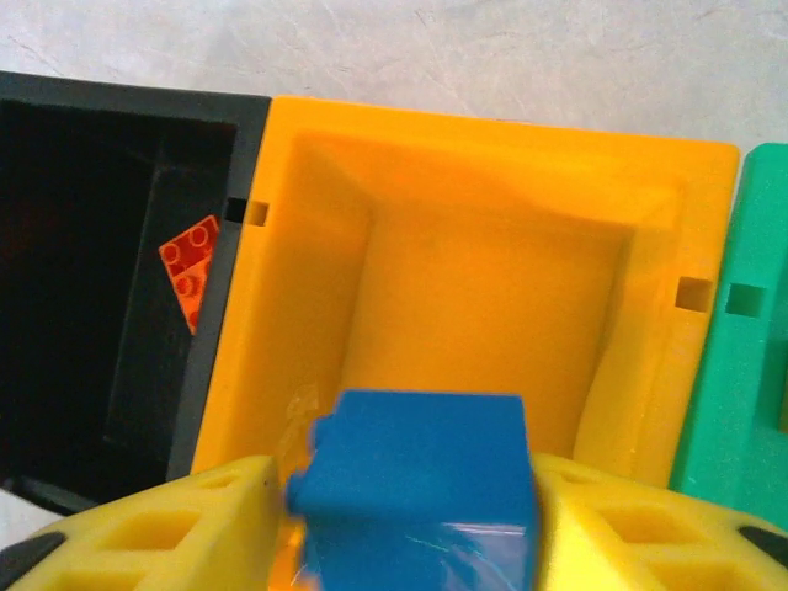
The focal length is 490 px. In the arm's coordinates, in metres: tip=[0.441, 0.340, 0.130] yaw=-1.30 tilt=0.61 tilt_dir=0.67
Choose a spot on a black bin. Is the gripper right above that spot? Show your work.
Black bin: pixel (74, 368)
Spot straight below the gripper: (395, 479)
Gap right in the image ≈ -0.172 m
Gap up in the image ≈ 0.017 m
Image right, in the arm's axes = (cos(yaw), sin(yaw)) = (cos(-1.30), sin(-1.30)) = (0.267, -0.964)
Image up, in the arm's axes = (-sin(yaw), cos(yaw)) = (0.964, 0.267)
Move = gap right × image right + gap up × image up = -0.172 × (0.267, -0.964) + 0.017 × (0.964, 0.267) = (-0.030, 0.170) m
New position = tip + move = (0.441, 0.340) + (-0.030, 0.170) = (0.411, 0.510) m
Length of the move = √((-0.030)² + 0.170²) = 0.173 m
Lined up (within 0.02 m)? 0.173 ≥ 0.02, so no
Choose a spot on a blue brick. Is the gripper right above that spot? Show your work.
Blue brick: pixel (416, 474)
Spot straight below the gripper: (395, 479)
Gap right in the image ≈ 0.007 m
Gap up in the image ≈ 0.004 m
Image right, in the arm's axes = (cos(yaw), sin(yaw)) = (cos(-1.30), sin(-1.30)) = (0.267, -0.964)
Image up, in the arm's axes = (-sin(yaw), cos(yaw)) = (0.964, 0.267)
Move = gap right × image right + gap up × image up = 0.007 × (0.267, -0.964) + 0.004 × (0.964, 0.267) = (0.006, -0.006) m
New position = tip + move = (0.441, 0.340) + (0.006, -0.006) = (0.447, 0.334) m
Length of the move = √(0.006² + (-0.006)²) = 0.008 m
Lined up (within 0.02 m)? 0.008 < 0.02, so yes
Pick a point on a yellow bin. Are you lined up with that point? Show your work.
Yellow bin: pixel (493, 138)
Spot straight below the gripper: (395, 479)
Gap right in the image ≈ 0.019 m
Gap up in the image ≈ 0.077 m
Image right, in the arm's axes = (cos(yaw), sin(yaw)) = (cos(-1.30), sin(-1.30)) = (0.267, -0.964)
Image up, in the arm's axes = (-sin(yaw), cos(yaw)) = (0.964, 0.267)
Move = gap right × image right + gap up × image up = 0.019 × (0.267, -0.964) + 0.077 × (0.964, 0.267) = (0.079, 0.002) m
New position = tip + move = (0.441, 0.340) + (0.079, 0.002) = (0.520, 0.342) m
Length of the move = √(0.079² + 0.002²) = 0.079 m
Lined up (within 0.02 m)? 0.079 ≥ 0.02, so no
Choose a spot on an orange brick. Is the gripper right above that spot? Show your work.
Orange brick: pixel (187, 266)
Spot straight below the gripper: (395, 479)
Gap right in the image ≈ -0.117 m
Gap up in the image ≈ 0.061 m
Image right, in the arm's axes = (cos(yaw), sin(yaw)) = (cos(-1.30), sin(-1.30)) = (0.267, -0.964)
Image up, in the arm's axes = (-sin(yaw), cos(yaw)) = (0.964, 0.267)
Move = gap right × image right + gap up × image up = -0.117 × (0.267, -0.964) + 0.061 × (0.964, 0.267) = (0.028, 0.129) m
New position = tip + move = (0.441, 0.340) + (0.028, 0.129) = (0.469, 0.469) m
Length of the move = √(0.028² + 0.129²) = 0.132 m
Lined up (within 0.02 m)? 0.132 ≥ 0.02, so no
